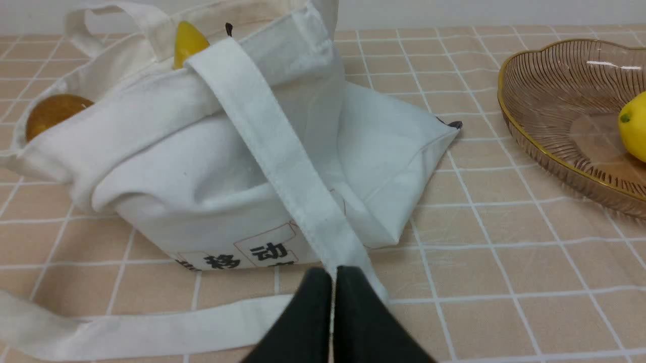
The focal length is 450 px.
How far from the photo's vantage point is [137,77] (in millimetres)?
314

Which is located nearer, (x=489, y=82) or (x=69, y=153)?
(x=69, y=153)

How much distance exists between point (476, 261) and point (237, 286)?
0.482 feet

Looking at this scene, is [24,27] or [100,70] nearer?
[100,70]

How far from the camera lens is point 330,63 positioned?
0.860 ft

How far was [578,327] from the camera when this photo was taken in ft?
0.832

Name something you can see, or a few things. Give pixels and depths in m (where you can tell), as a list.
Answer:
- yellow fruit (187, 40)
- plate (525, 136): 0.322 m
- lemon (635, 126)
- smooth kiwi (53, 113): 0.249 m
- white bag (192, 172): 0.202 m
- limp bag (166, 166): 0.201 m

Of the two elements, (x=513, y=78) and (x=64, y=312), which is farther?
(x=513, y=78)

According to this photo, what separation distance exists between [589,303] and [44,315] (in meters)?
0.299

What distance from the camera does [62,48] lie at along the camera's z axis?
0.475 m

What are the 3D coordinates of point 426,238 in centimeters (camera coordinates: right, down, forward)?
(6.6, 3.3, 29.7)

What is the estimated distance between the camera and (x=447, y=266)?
281 millimetres

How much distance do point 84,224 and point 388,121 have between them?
23.0cm

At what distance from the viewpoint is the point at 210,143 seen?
205 mm

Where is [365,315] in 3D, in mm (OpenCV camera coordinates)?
(8, 25, 89)

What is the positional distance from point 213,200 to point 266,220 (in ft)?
0.091

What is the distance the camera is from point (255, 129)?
0.188m

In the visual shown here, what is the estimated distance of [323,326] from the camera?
0.087 meters
